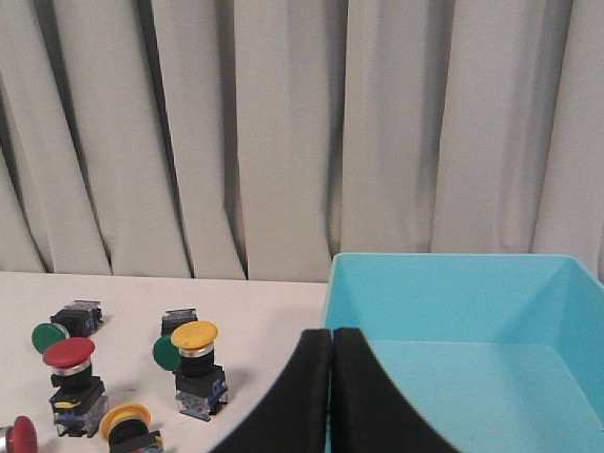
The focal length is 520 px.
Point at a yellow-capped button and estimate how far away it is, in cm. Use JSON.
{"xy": [194, 334], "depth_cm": 43.9}
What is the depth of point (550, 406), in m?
0.454
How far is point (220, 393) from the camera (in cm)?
46.3
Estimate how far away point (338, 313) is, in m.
0.499
